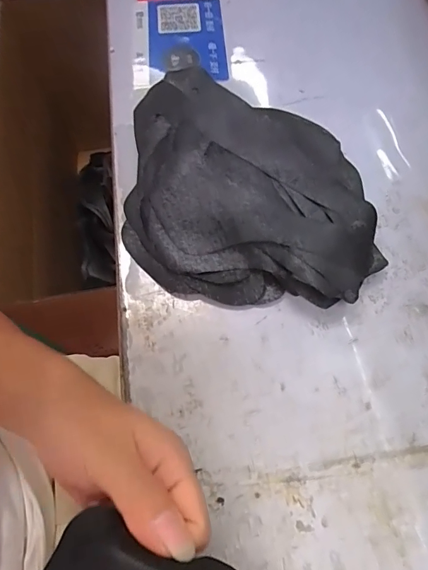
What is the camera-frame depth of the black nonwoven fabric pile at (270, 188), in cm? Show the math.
Opposite edges: (123, 206), (375, 208)
Actual size parallel to the image plane ≈ 26.1 cm
Apparent size = sqrt((375 - 123)^2 + (208 - 206)^2) = 252 px
Focal length ≈ 390 px
Distance from the camera = focal length * actual size / apparent size = 390 * 26.1 / 252 = 40.4 cm
